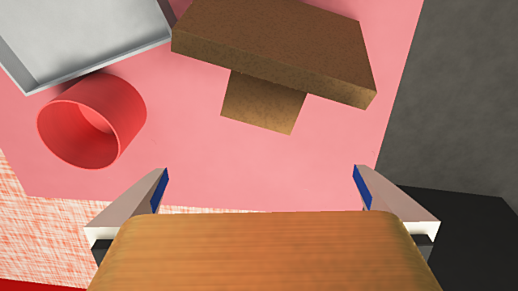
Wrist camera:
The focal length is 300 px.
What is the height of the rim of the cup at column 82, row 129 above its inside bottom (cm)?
6.0
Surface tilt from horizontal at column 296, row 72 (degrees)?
11
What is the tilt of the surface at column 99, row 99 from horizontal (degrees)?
90
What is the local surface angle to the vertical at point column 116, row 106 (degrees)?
0
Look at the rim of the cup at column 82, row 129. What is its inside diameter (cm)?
7.0
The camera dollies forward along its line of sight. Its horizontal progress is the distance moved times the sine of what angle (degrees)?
34
